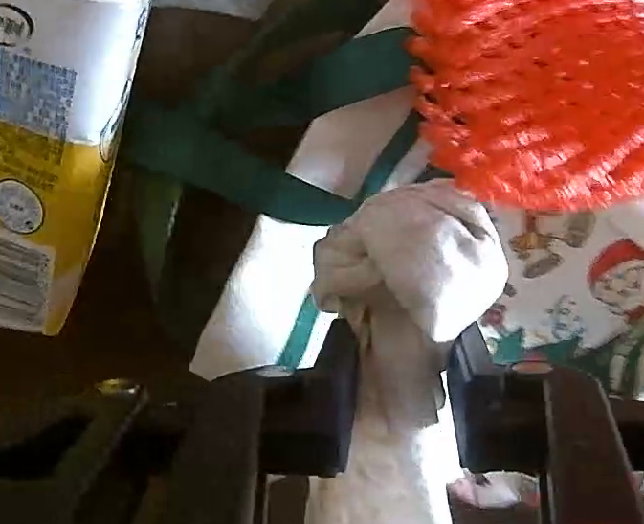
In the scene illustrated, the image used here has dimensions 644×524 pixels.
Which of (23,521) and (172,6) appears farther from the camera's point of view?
(172,6)

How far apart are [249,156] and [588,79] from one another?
0.091 meters

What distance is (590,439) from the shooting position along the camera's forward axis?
3.19 inches

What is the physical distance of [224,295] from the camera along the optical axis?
19.7 cm

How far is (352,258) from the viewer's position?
13.7cm

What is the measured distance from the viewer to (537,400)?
0.320 ft

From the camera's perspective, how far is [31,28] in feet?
0.401

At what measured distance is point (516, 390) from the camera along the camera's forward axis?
0.100 m

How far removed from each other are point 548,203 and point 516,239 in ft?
0.174

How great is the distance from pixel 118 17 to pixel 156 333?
0.379 ft

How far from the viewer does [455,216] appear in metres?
0.135

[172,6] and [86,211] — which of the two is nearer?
[86,211]

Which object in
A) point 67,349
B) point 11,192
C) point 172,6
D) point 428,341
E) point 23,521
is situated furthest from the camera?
point 67,349

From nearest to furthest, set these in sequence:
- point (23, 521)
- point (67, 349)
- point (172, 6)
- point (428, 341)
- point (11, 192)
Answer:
1. point (23, 521)
2. point (428, 341)
3. point (11, 192)
4. point (172, 6)
5. point (67, 349)

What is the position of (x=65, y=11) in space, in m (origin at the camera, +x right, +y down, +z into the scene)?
(-0.049, -0.045, 0.121)

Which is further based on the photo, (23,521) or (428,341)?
(428,341)

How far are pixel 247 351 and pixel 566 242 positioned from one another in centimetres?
10.4

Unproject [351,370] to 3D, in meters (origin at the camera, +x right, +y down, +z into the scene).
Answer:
(0.005, 0.018, 0.115)

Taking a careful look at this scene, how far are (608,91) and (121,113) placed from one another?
119 millimetres

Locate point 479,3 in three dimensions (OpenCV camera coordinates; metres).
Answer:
(0.040, -0.066, 0.171)

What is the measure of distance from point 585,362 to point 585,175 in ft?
0.319

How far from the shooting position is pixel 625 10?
0.583ft

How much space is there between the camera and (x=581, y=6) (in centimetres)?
17.5
